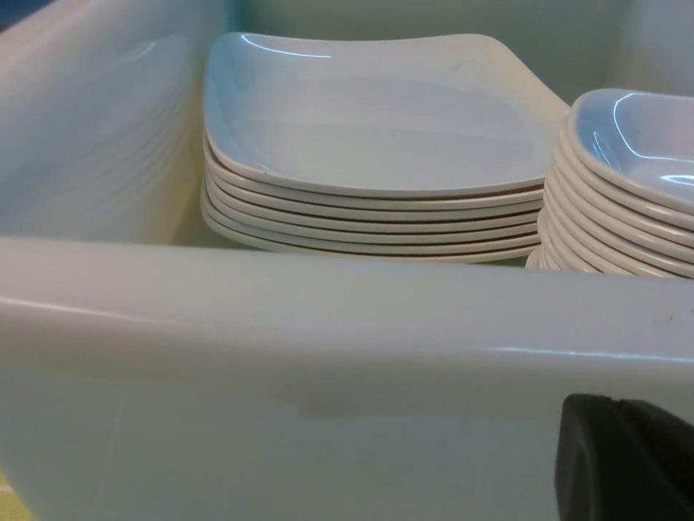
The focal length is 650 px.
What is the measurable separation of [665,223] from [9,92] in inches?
9.72

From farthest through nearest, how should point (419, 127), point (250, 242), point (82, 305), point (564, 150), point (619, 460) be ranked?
point (419, 127), point (250, 242), point (564, 150), point (82, 305), point (619, 460)

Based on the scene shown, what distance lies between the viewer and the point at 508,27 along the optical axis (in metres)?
0.548

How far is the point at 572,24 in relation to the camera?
0.548m

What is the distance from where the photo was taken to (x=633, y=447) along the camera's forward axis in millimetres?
94

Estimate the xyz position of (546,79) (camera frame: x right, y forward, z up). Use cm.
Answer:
(17.6, 57.4, 16.0)

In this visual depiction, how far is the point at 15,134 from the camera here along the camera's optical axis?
0.803 feet

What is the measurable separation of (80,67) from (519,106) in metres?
0.310

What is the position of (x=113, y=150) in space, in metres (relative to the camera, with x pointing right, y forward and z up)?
(-0.115, 0.330, 0.055)

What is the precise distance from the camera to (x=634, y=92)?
1.095ft

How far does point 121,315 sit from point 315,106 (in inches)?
13.98

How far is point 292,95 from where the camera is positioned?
47.6 cm

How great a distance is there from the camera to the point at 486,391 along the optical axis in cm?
13.1

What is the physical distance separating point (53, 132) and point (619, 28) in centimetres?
47.1

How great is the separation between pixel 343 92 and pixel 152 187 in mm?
171

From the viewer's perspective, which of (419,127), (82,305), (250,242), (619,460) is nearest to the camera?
(619,460)

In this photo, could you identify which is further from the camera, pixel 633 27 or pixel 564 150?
pixel 633 27

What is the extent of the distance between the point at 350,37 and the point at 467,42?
0.321ft

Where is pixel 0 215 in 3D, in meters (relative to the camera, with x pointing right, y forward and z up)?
(-0.122, 0.235, 0.016)

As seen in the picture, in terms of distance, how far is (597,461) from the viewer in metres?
0.090

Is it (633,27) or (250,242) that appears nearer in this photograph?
(250,242)

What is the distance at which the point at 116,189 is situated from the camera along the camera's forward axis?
33.4 cm
